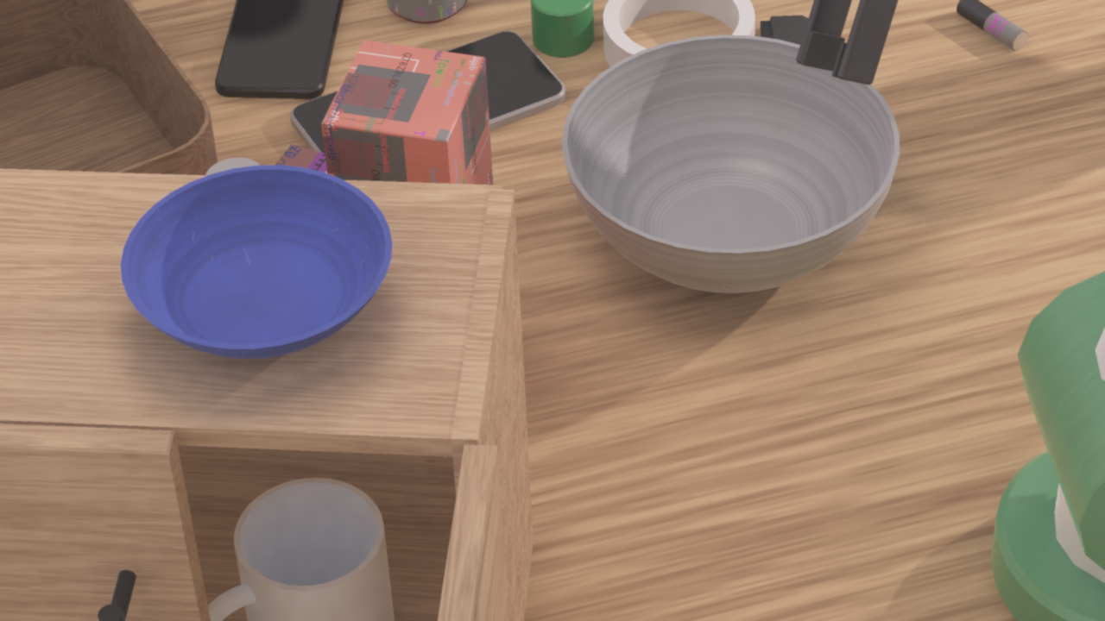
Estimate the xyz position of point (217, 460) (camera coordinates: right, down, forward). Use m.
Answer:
(-0.173, 0.077, 1.369)

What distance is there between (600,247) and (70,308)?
0.451 meters

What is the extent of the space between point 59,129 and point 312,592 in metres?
0.510

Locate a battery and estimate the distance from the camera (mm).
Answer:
[993, 23], 1676 mm

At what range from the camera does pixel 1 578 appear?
1177 millimetres

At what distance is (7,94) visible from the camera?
5.480 ft

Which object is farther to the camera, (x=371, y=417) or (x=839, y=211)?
(x=839, y=211)

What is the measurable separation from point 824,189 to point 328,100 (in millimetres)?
317

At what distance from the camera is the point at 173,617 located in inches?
46.69

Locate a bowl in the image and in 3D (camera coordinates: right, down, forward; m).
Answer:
(729, 161), at (0.106, -0.089, 1.592)

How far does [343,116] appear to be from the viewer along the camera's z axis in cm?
134.6

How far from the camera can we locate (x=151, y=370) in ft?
3.759

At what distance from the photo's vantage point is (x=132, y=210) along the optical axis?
122.1 cm

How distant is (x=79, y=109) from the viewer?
65.23 inches

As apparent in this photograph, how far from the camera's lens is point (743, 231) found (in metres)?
1.555

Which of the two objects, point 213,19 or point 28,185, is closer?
point 28,185

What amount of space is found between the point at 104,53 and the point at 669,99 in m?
0.366

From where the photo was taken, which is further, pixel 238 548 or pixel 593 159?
pixel 593 159

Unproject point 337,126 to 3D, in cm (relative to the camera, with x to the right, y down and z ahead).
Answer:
(-10.9, -9.3, 134.3)
